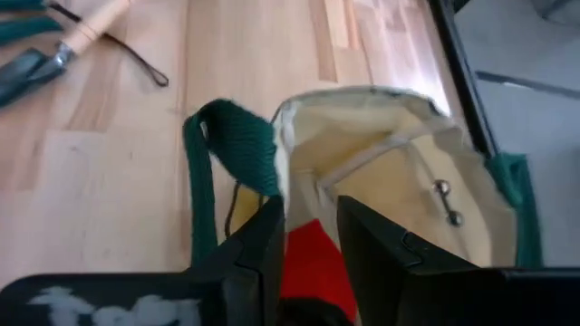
From this vantage point, how far off is pixel (269, 84) (cm)? Tell me briefly.
Pixel (269, 84) has a depth from the camera of 29.9 centimetres.
I'd like to know the distance between pixel (243, 309) and pixel (517, 84). Give it in cm. Tell me briefly.
Pixel (243, 309) and pixel (517, 84) sit about 254.2 centimetres from each other.
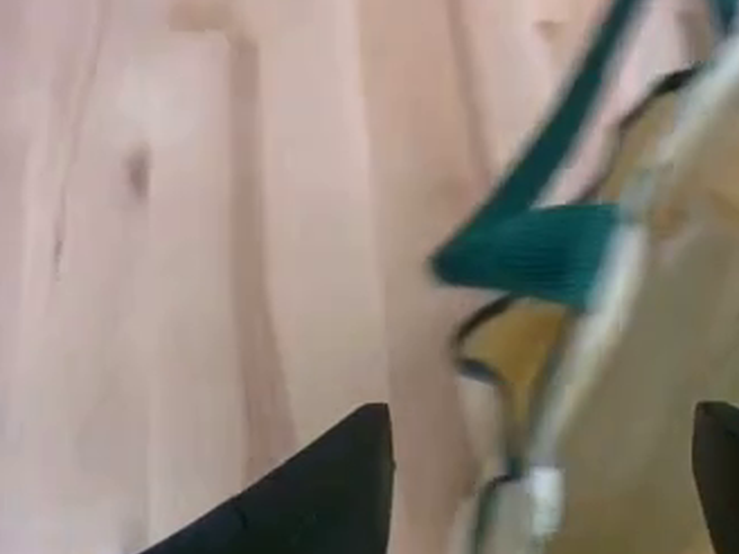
From this vantage point, how far off is pixel (523, 82) (cm)? Tell me briefly.
Pixel (523, 82) has a depth from the camera of 33.5 centimetres.
I'd like to know the distance between pixel (300, 210) and pixel (710, 413). Give it in cm. Tell me briefly.
Pixel (300, 210) and pixel (710, 413) sit about 22.8 centimetres from each other.
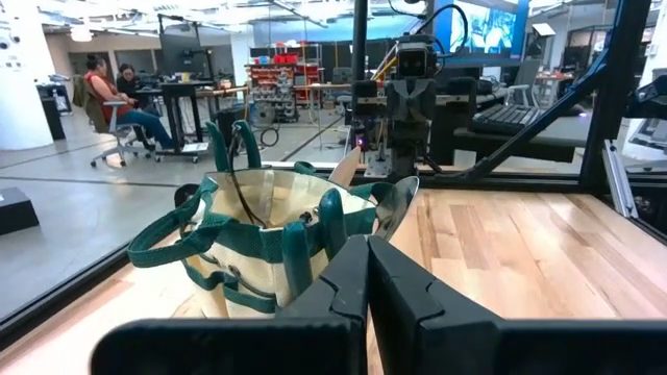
From this vantage point, how far off is pixel (82, 184) (cm)? Tell me briefly.
Pixel (82, 184) has a depth from the camera of 347.3 centimetres.
I'd like to know the distance between pixel (592, 70) and pixel (3, 222). Give it in cm. Tell me briefly.
Pixel (592, 70) and pixel (3, 222) sit about 352.2 centimetres from each other.
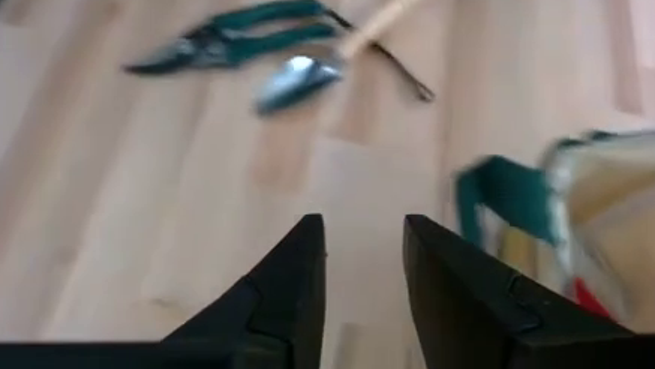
From this vantage point, how far off is pixel (111, 296) (cm)? Tell me briefly.
Pixel (111, 296) has a depth from the camera of 30.9 centimetres.
I'd like to know the distance between pixel (75, 174) and pixel (120, 201). Give it in cm. Tell me briefly.
Pixel (75, 174) and pixel (120, 201) sit about 3.9 centimetres from each other.
